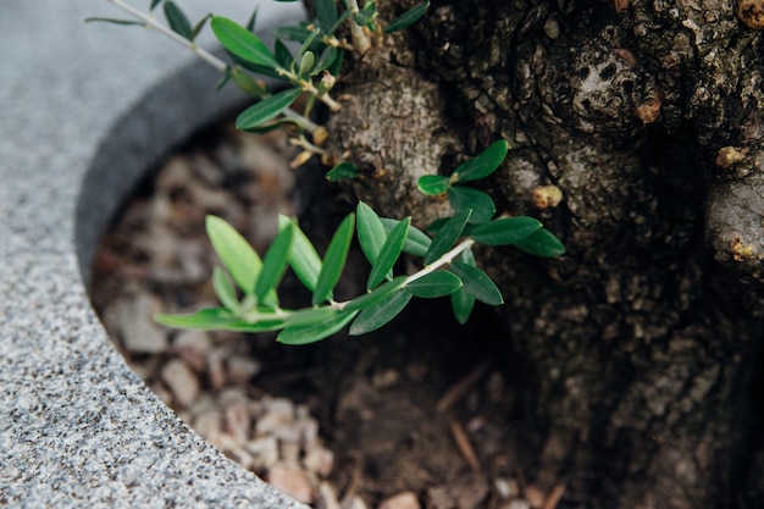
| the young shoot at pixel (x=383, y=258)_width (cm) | 4.3 |
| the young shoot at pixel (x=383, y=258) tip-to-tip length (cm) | 13.9 |
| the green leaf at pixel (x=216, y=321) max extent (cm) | 4.1 |
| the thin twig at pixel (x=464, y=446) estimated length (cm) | 2.8 |
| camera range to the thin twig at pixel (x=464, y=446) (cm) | 59.5 |
